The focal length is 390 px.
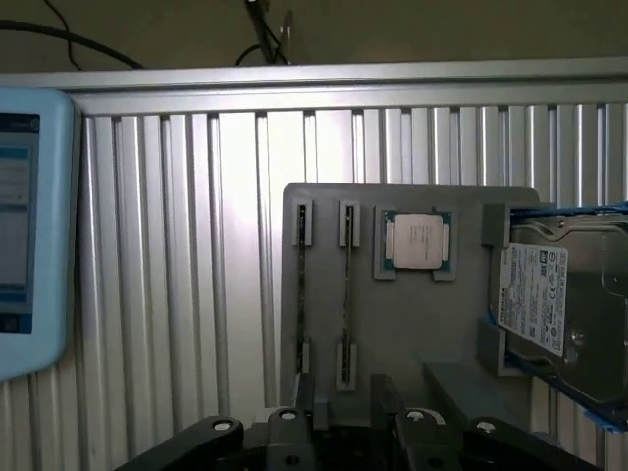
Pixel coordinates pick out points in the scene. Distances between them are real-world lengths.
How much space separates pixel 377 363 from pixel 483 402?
9.4 centimetres

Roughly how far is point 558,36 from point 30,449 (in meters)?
1.510

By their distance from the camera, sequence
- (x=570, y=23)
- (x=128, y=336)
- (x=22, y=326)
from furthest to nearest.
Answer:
(x=570, y=23)
(x=128, y=336)
(x=22, y=326)

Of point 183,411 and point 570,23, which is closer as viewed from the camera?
point 183,411

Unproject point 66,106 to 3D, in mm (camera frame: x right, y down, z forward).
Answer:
(-184, -100, 285)

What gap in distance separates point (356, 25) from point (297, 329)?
1.118 meters

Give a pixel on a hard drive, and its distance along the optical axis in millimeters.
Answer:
[549,303], 228 millimeters

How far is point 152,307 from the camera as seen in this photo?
1.044 ft

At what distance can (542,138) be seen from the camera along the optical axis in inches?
12.45

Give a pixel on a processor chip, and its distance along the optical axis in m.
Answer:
(417,241), 0.298 m

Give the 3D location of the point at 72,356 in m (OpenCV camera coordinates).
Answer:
(-0.202, 0.098, 0.321)

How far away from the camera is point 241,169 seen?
317 millimetres

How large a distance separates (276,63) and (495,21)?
87.4 centimetres

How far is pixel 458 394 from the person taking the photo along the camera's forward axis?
250 mm

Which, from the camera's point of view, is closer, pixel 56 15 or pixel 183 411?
pixel 183 411

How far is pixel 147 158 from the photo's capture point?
0.315 metres

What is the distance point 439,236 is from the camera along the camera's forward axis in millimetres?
298

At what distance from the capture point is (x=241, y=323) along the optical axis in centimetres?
32.0

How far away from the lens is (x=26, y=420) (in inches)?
12.70
